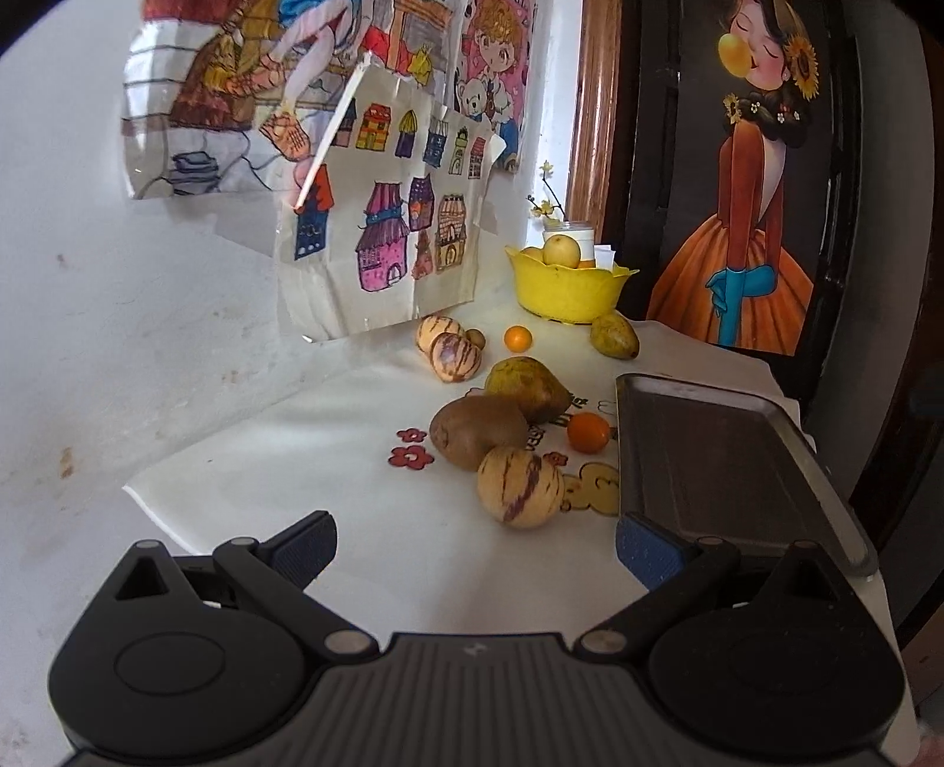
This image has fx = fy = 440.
[INFO] required jaw opening for the green fruit at (x=614, y=337) (centimetres): 5.5
[INFO] range to the empty grey metal tray (centimetres): 33.4
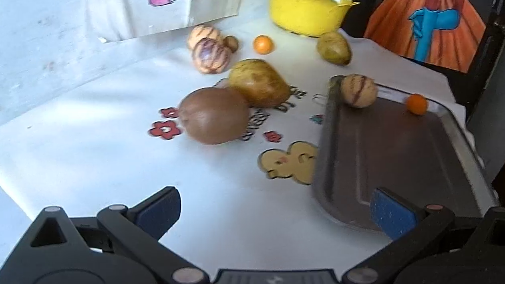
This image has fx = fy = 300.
[INFO] range to the brown kiwi (centimetres): 23.4
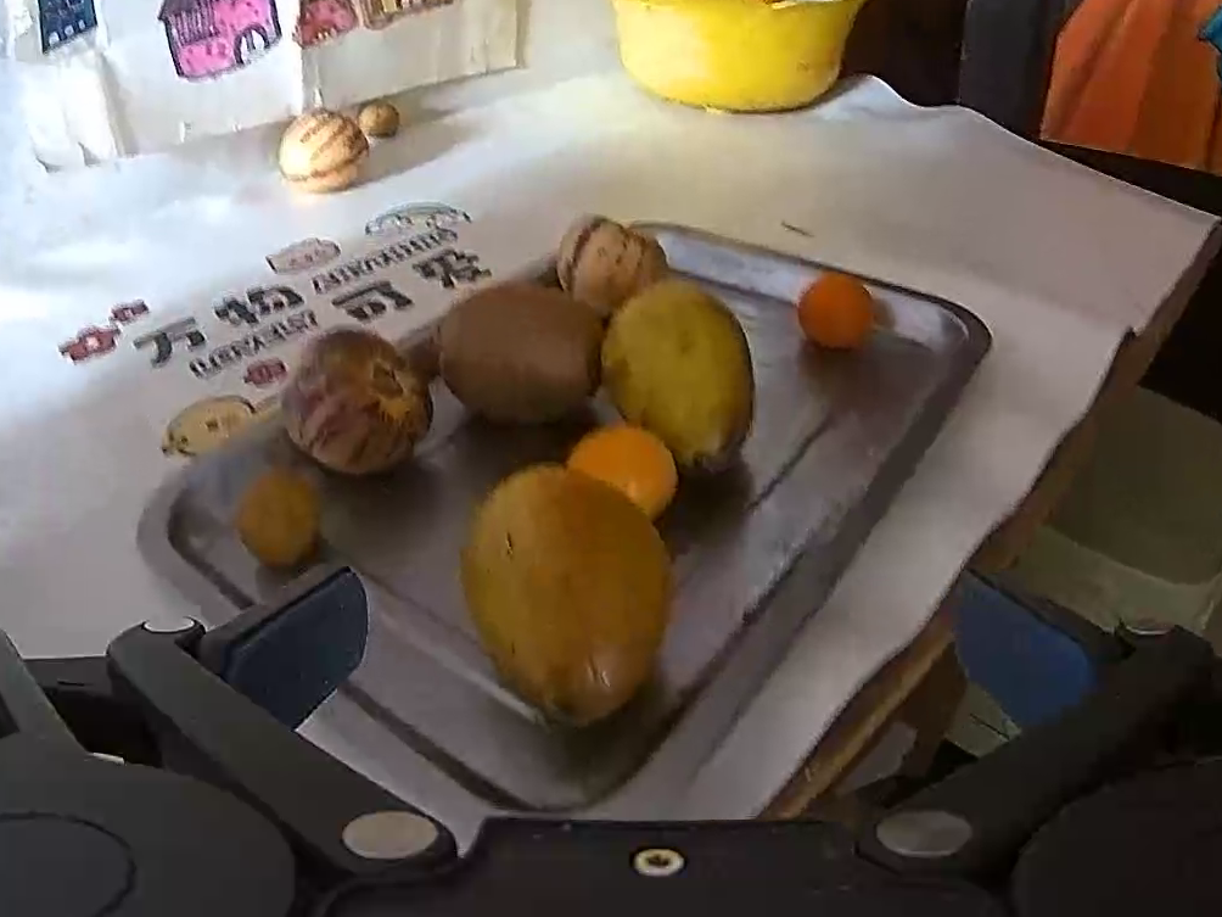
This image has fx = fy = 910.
[INFO] range to the striped melon (centimetres): 28.0
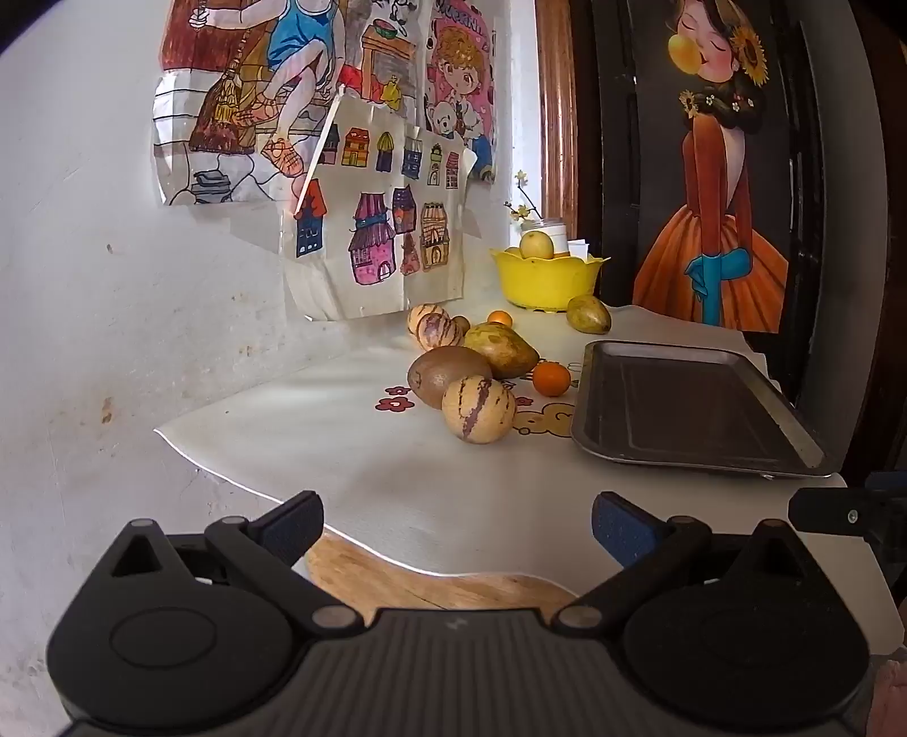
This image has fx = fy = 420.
[INFO] range to the striped pepino melon (centimetres): 25.2
